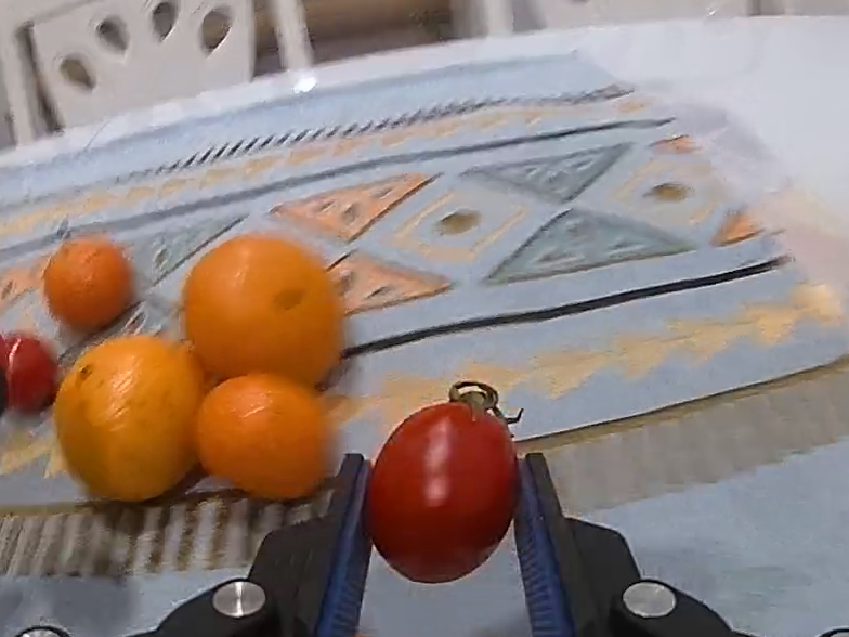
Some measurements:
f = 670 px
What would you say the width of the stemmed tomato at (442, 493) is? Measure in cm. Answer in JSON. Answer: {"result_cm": 2.5}
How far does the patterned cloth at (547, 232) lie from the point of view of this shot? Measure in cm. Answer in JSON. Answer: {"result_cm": 28.7}
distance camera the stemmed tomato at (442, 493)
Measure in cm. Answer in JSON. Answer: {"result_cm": 10.4}
